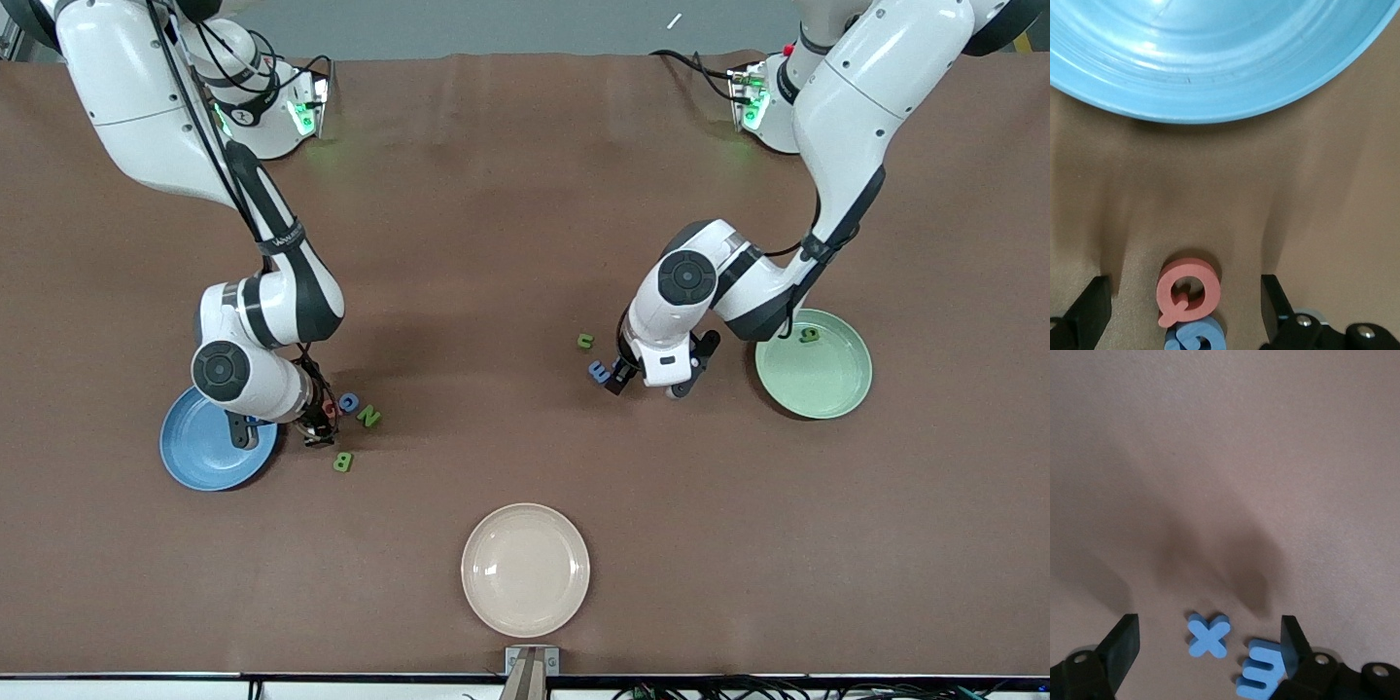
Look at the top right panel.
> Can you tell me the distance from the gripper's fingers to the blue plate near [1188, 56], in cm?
Roughly 11.6 cm
